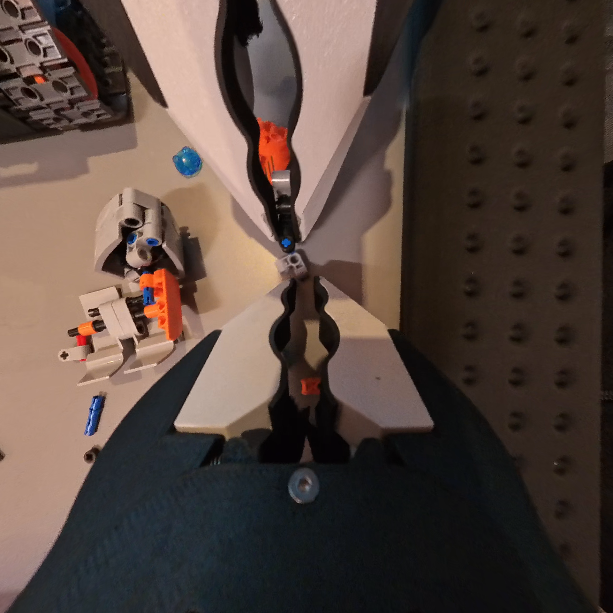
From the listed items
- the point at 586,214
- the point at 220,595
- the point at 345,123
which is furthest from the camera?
the point at 586,214

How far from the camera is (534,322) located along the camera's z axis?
0.128m

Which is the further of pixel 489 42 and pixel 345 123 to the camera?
pixel 489 42

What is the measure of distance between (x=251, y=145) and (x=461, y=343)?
0.128m

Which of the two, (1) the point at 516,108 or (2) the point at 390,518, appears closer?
(2) the point at 390,518

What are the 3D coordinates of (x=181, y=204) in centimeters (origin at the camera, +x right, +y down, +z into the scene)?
(-7.7, -6.3, 15.9)

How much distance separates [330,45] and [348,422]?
0.325 ft

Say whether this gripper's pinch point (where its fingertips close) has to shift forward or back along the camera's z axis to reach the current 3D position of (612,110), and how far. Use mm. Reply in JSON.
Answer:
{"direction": "forward", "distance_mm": 90}

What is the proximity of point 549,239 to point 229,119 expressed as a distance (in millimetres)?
155

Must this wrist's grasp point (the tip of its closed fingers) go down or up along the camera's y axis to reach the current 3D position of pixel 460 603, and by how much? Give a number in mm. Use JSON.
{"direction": "down", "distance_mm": 58}

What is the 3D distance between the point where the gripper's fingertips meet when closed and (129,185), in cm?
12.6

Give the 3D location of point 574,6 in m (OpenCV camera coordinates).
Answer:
(0.134, -0.151, 0.129)

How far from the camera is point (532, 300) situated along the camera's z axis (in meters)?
0.128

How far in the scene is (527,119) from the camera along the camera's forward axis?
0.423ft

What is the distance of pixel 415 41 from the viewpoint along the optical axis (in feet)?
0.458

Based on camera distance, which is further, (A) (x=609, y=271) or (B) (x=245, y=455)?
(A) (x=609, y=271)

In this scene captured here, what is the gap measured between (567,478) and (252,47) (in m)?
0.294

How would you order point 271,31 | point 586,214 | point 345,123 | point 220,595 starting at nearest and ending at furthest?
point 220,595 → point 345,123 → point 586,214 → point 271,31

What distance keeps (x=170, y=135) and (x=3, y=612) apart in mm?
320

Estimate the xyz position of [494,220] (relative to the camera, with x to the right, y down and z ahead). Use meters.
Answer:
(0.094, -0.043, 0.129)

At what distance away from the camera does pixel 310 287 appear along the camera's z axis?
15.5cm

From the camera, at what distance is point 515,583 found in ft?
0.126

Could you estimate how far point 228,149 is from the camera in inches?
3.46

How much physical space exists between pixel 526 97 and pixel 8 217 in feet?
1.004

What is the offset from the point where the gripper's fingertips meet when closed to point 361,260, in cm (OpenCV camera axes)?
(3.2, -1.2, 0.1)

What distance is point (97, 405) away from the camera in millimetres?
155

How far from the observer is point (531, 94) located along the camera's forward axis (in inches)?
5.07
